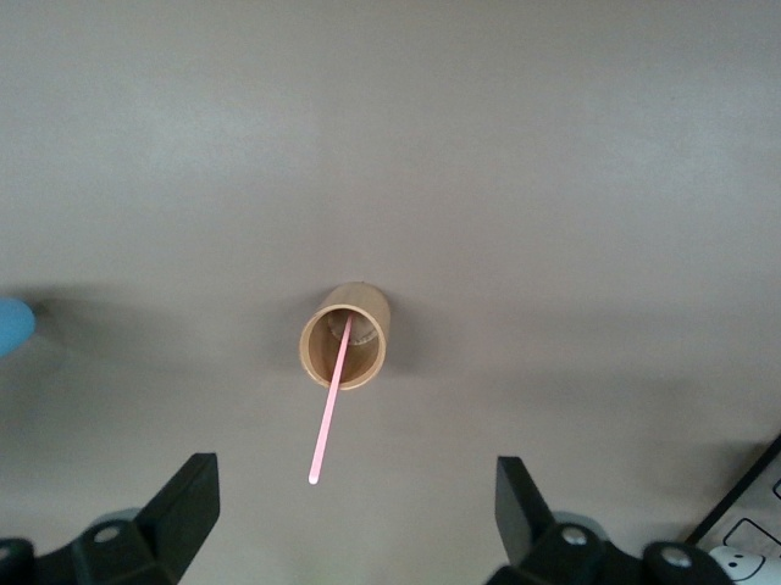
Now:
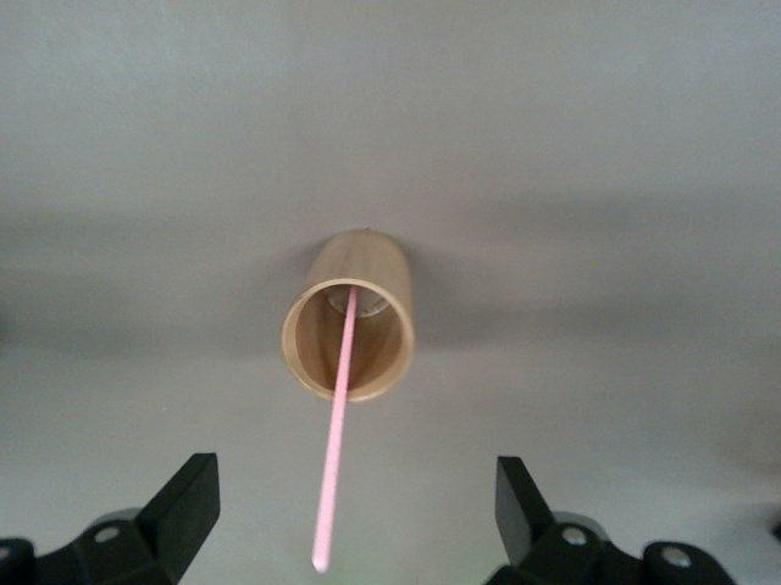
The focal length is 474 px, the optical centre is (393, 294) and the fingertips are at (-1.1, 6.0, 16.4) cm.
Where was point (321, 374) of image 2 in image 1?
[323, 372]
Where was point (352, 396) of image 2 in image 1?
[342, 386]
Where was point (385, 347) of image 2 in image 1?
[368, 360]
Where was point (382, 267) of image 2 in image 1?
[370, 302]
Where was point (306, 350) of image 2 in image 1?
[314, 354]
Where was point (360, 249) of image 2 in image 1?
[356, 291]
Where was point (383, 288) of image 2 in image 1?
[370, 314]
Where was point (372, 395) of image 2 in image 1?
[356, 385]
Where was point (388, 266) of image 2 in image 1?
[375, 303]
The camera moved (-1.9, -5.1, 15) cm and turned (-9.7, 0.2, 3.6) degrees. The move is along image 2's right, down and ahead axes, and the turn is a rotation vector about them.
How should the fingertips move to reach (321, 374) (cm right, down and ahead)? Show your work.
Same point in image 1: (323, 372)
Lens distortion: small
Corrected for the turn = (323, 372) rotated by (9.7, -0.2, -3.6) degrees = (325, 295)
Parallax in y = 295 - 374 = -79 px
Pixels from centre = 295 - 294 = 1 px
Depth = (focal length * move down - pixels from centre * move ahead) / parallax = (474 * (-5.1) - 1 * 15) / (-79) = (-2417.4 - 15) / (-79) = -2432.4 / (-79) = 30.8 cm
Right of the camera = (x - centre x) * depth / focal length = (321 - 393) * 30.8 / 474 = -4.7 cm
Down from the camera = (y - centre y) * depth / focal length = (374 - 294) * 30.8 / 474 = 5.2 cm
Offset = (right, down, depth) - fingertips = (-4.7, 5.2, 30.8) - (-1.1, 6.0, 16.4) = (-3.6, -0.8, 14.4) cm
Would the fingertips close on that exact spot? no
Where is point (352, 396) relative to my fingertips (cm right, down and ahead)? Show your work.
Same point in image 1: (342, 386)
Lens distortion: small
Corrected for the turn = (342, 386) rotated by (9.7, -0.2, -3.6) degrees = (345, 308)
Parallax in y = 308 - 396 = -88 px
Pixels from centre = 308 - 294 = 14 px
Depth = (focal length * move down - pixels from centre * move ahead) / parallax = (474 * (-5.1) - 14 * 15) / (-88) = (-2417.4 - 210) / (-88) = -2627.4 / (-88) = 29.9 cm
Right of the camera = (x - centre x) * depth / focal length = (352 - 393) * 29.9 / 474 = -2.6 cm
Down from the camera = (y - centre y) * depth / focal length = (396 - 294) * 29.9 / 474 = 6.4 cm
Offset = (right, down, depth) - fingertips = (-2.6, 6.4, 29.9) - (-1.1, 6.0, 16.4) = (-1.5, 0.4, 13.5) cm
Would the fingertips close on that exact spot? no
